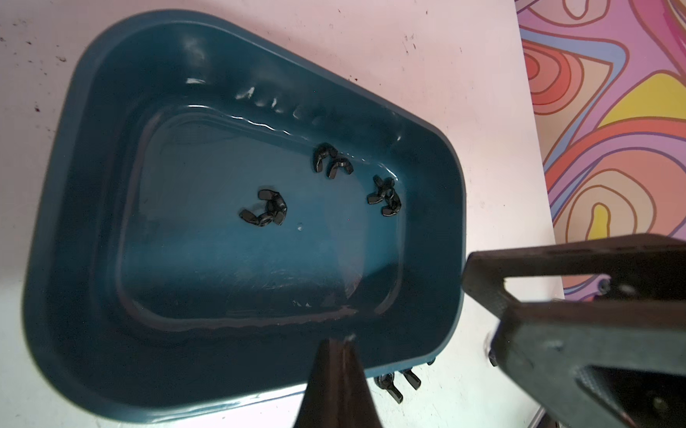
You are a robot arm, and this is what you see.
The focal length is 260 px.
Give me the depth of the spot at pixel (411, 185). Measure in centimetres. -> 25.9 cm.
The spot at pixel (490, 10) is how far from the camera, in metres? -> 0.411 m.
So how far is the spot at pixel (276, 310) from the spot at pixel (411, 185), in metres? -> 0.164 m.
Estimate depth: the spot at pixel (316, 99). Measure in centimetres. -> 17.1 cm.
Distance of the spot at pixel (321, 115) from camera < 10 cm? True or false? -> False.
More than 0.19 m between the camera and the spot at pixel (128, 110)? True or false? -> False.
